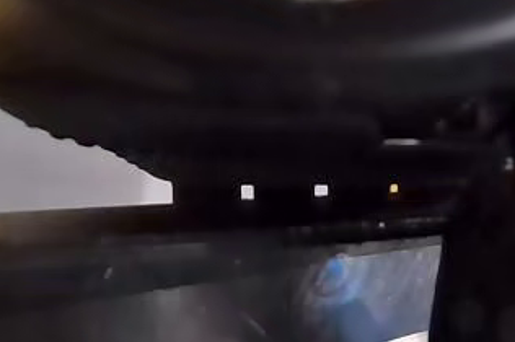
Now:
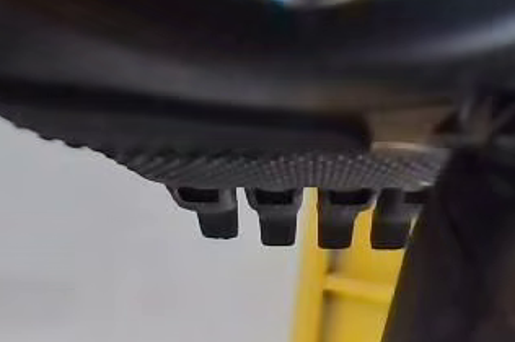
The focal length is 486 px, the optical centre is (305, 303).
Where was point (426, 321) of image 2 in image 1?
on the gripper
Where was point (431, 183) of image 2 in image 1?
on the gripper
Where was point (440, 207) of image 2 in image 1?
on the gripper
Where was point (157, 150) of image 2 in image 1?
on the gripper
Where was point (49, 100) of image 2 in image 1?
on the gripper
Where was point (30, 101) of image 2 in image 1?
on the gripper
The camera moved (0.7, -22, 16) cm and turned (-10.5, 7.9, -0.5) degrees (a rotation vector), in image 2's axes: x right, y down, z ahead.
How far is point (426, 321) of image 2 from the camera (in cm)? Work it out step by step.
In image 1: it moves with the camera, so can't triangulate
Estimated depth ≈ 6.1 cm
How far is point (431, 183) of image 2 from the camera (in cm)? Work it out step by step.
In image 1: it moves with the camera, so can't triangulate
Estimated depth ≈ 7.1 cm
